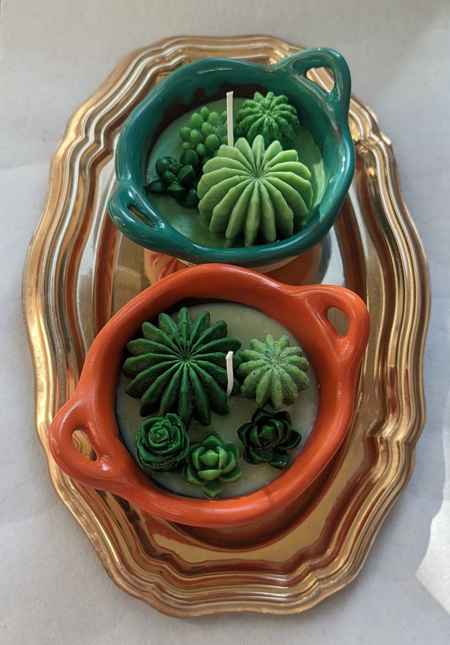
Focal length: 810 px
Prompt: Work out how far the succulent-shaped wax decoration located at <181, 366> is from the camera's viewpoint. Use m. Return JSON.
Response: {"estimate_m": 0.363}

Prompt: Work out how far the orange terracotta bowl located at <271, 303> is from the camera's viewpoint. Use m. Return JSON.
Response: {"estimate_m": 0.381}

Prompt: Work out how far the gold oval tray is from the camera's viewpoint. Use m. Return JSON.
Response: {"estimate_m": 0.425}

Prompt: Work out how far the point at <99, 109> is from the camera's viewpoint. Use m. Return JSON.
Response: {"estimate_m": 0.444}

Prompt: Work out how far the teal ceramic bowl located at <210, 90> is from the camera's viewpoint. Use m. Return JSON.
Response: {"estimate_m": 0.429}

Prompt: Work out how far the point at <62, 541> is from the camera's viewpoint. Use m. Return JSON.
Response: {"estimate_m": 0.409}

